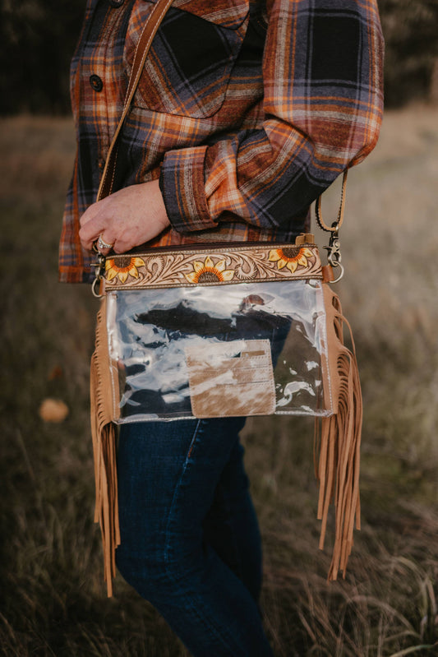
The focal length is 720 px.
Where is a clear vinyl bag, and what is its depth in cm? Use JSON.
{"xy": [217, 334], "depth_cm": 80.4}
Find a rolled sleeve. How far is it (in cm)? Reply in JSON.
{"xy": [186, 189], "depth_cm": 77.9}
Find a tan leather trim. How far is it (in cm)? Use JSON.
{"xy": [213, 266], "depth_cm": 80.4}
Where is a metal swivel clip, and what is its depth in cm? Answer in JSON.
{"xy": [334, 252], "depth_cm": 82.3}
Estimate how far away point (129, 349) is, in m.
0.812
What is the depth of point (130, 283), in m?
0.810
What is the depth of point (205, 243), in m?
0.819
